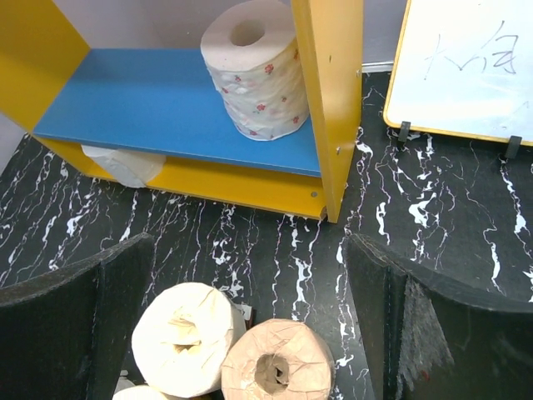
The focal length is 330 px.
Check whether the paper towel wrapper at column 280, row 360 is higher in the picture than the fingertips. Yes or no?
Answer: No.
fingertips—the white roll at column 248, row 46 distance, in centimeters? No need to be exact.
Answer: 25 cm, roughly.
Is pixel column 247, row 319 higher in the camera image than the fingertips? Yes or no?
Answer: No.
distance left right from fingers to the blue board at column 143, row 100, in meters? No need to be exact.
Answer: Looks like 0.18 m to the left.
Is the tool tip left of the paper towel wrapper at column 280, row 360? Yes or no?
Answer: Yes.
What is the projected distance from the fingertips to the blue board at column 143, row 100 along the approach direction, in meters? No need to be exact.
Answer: It's 0.37 m.
